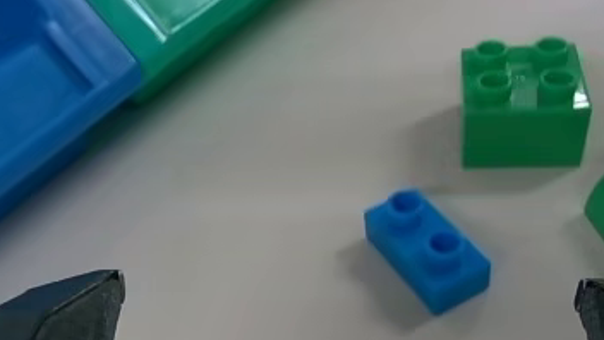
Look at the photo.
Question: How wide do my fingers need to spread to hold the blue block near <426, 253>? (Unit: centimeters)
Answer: 1.7 cm

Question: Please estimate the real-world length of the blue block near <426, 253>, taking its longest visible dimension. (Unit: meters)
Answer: 0.030 m

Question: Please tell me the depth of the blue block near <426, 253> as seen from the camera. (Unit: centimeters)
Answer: 15.2 cm

